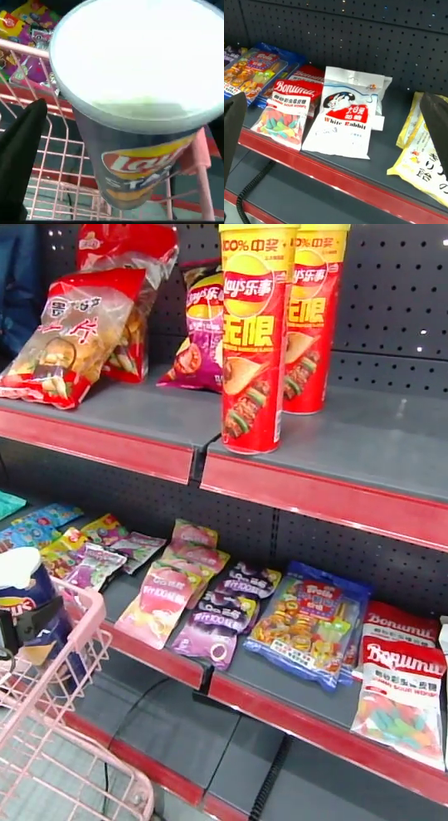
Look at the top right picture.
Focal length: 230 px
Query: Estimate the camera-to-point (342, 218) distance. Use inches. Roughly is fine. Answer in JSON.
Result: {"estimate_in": 30}
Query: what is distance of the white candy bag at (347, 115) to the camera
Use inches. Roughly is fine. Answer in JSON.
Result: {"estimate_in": 20}
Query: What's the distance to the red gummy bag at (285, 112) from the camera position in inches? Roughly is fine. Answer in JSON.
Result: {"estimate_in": 20}
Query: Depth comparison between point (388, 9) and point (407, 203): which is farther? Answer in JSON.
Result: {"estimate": "point (388, 9)"}
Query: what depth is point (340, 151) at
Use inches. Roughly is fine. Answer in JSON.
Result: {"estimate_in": 18}
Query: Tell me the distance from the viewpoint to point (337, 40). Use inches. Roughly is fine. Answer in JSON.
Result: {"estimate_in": 23}
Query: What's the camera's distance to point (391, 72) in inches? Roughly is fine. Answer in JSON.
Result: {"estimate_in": 24}
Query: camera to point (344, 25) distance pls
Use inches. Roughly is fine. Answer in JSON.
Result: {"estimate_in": 22}
